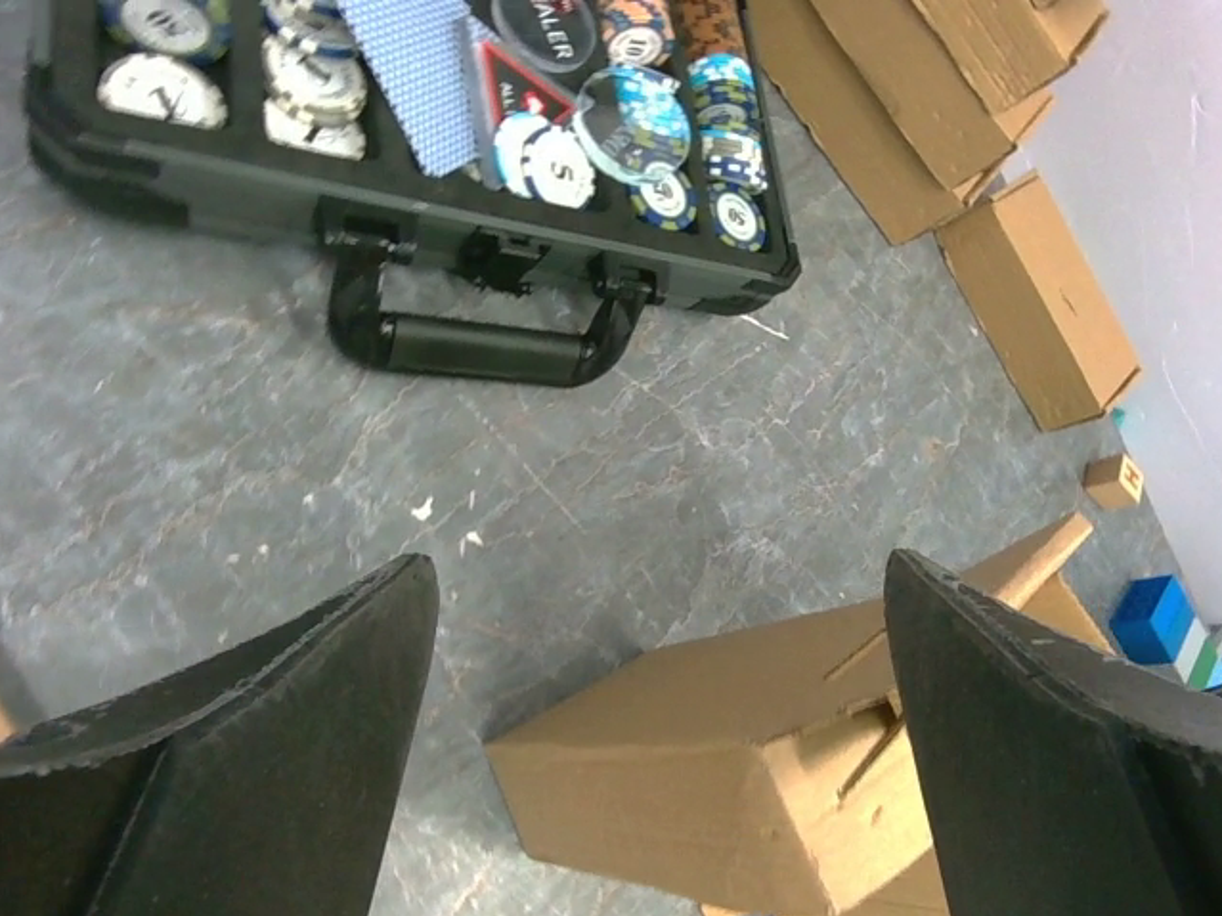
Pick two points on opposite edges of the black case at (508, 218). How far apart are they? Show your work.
Actual size ≈ 32.6 cm
Opposite edges: (30, 132), (797, 271)
Apparent size = √((797 − 30)² + (271 − 132)²) = 779 px
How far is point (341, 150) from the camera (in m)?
0.33
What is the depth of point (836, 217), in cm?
56.8
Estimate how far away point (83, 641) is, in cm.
27.5
